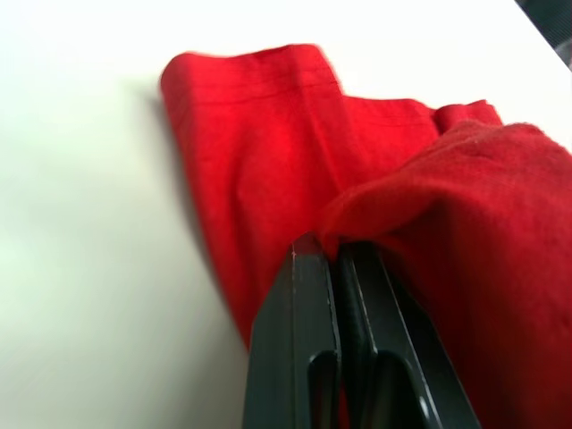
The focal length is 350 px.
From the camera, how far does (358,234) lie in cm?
7.2

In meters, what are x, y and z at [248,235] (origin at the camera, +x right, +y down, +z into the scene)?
(-0.010, 0.006, 0.096)

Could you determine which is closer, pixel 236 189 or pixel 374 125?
pixel 236 189

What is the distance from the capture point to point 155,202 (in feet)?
0.355

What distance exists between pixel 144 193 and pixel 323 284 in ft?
0.228

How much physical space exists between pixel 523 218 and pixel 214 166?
0.078 meters

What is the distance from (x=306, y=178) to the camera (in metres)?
0.111

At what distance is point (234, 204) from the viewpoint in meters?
0.101

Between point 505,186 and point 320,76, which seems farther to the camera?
point 320,76

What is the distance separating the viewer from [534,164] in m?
0.067

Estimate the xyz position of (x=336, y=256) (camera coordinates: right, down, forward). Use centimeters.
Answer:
(1.0, 0.9, 7.3)

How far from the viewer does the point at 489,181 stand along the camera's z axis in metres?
0.065

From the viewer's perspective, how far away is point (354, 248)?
7.1 centimetres

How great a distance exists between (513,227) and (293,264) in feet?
0.130

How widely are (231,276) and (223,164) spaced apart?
1.36 inches

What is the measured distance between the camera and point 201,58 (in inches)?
4.77

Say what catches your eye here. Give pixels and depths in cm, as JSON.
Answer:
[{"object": "red cloth", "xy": [430, 205], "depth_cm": 6.6}]
